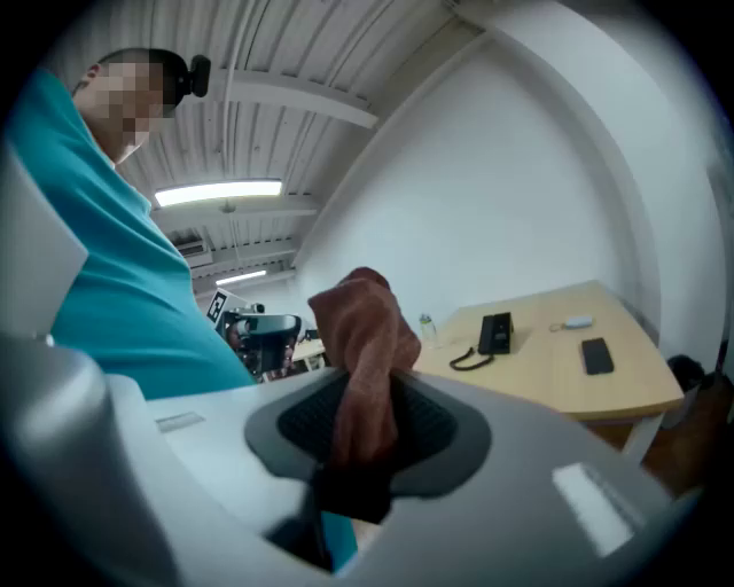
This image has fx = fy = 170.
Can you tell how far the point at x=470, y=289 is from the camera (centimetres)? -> 124.7 cm.
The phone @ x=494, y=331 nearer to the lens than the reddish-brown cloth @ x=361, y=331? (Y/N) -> N.
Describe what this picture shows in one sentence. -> A fisheye view of a white-walled room shows a gripper holding a reddish-brown cloth, with a person in a teal shirt on the left and a wooden table with several small items on the right.
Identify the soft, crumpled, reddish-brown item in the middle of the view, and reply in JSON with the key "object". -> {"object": "cloth"}
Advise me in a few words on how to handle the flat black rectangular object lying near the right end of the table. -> Grip gently by its edges; avoid dropping.
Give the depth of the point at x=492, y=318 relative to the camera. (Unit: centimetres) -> 61.7 cm.
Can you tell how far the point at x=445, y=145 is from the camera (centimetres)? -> 106.5 cm.
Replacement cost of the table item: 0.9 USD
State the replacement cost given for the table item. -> 0.9 USD
